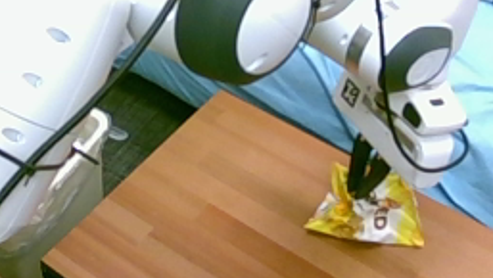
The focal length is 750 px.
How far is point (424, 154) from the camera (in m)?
0.888
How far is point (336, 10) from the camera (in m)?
0.639
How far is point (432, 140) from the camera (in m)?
0.885
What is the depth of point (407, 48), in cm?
78.7
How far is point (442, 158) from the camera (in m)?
0.896
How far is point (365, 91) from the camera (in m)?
0.993
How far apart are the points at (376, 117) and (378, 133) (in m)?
0.020
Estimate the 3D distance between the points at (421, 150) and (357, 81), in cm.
15.3
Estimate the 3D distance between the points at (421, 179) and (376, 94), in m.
0.115
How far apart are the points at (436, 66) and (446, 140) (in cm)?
11.3
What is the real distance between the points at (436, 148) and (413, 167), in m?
0.042
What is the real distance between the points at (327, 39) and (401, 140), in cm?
18.4
